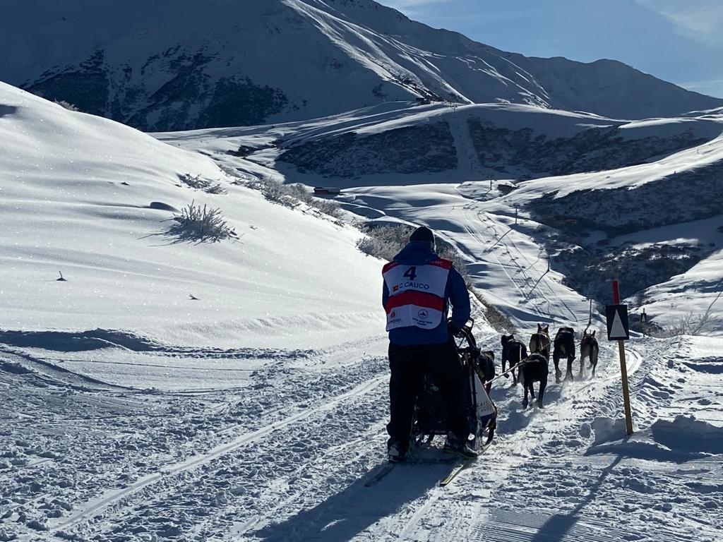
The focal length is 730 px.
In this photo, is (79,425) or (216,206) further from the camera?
(216,206)

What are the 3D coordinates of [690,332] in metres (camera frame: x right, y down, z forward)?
(10.49, 1.97, 23.14)

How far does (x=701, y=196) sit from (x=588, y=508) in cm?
5229

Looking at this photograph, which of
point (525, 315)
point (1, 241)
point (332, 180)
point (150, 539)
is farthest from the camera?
point (332, 180)

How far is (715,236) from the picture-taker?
1778 inches

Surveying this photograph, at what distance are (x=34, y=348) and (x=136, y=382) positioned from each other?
3.94ft

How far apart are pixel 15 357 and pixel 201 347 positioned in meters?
2.37

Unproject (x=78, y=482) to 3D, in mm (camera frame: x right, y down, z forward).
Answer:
(-1956, 1459, 5004)

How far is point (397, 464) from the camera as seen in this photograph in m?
5.70

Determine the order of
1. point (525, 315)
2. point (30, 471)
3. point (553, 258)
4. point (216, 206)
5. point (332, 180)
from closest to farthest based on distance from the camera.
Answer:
point (30, 471), point (216, 206), point (525, 315), point (553, 258), point (332, 180)

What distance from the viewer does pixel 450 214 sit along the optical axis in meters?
50.9

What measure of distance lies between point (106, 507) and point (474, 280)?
3330 centimetres

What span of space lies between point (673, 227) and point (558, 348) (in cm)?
4135

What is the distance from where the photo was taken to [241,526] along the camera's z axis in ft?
14.4

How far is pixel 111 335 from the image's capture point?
841cm

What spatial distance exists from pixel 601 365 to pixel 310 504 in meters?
8.24

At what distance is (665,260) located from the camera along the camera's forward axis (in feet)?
134

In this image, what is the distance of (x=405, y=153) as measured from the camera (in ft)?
255

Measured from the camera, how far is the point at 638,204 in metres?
51.0

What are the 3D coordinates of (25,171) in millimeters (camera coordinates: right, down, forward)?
(-7921, -2352, 17078)

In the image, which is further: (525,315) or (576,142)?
(576,142)

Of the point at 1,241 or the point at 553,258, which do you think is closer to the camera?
the point at 1,241

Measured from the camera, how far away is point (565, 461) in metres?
5.70
